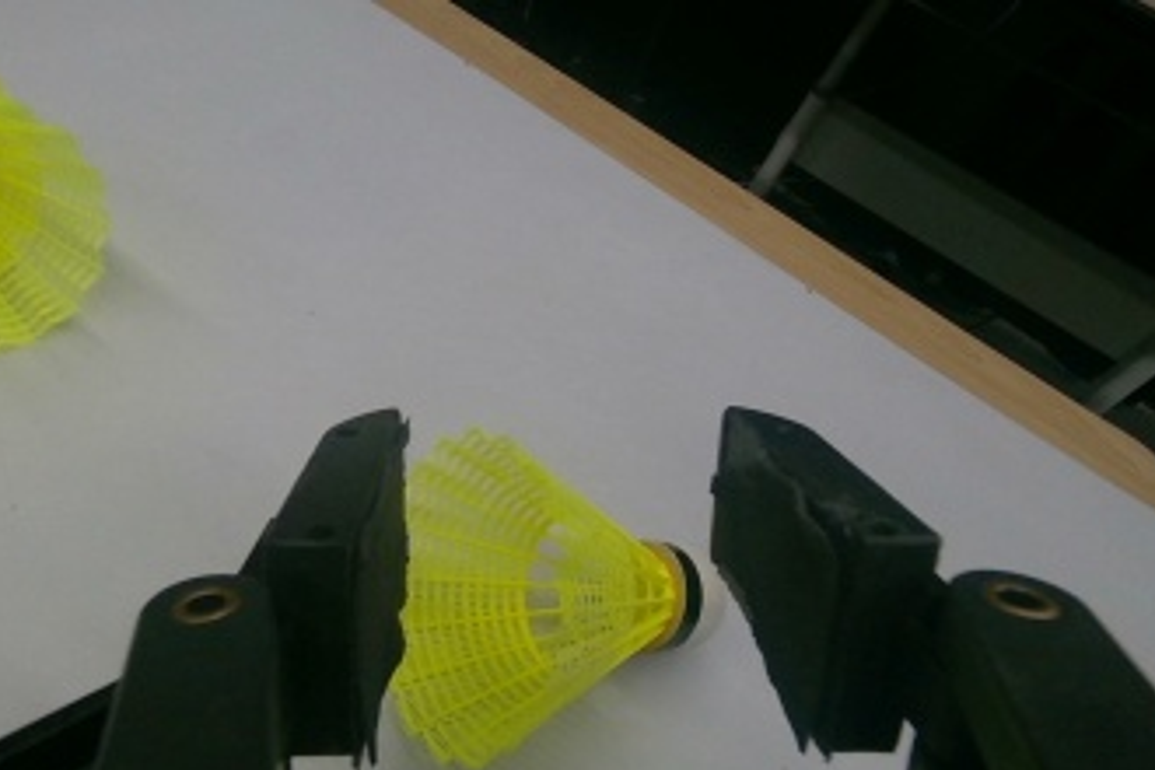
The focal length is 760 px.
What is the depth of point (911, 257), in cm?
156.8
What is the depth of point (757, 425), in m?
0.095
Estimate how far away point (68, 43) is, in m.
0.285
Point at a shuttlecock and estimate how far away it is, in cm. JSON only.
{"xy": [544, 596], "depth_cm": 18.5}
